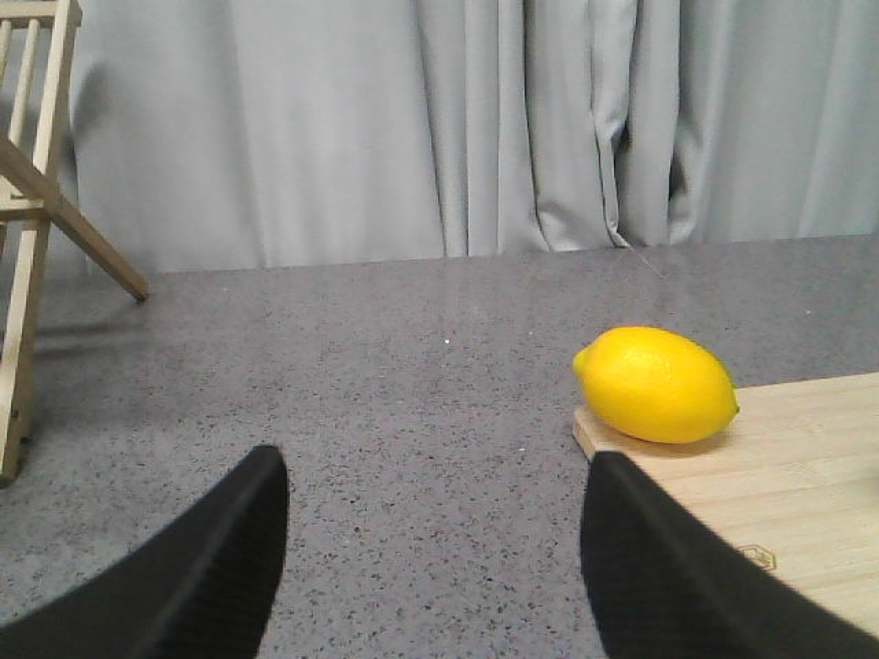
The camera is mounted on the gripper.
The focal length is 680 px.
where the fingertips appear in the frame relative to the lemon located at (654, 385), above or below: below
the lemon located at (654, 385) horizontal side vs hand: right
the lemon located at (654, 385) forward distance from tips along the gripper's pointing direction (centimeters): 22.8
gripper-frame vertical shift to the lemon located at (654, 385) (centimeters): 9.9 down
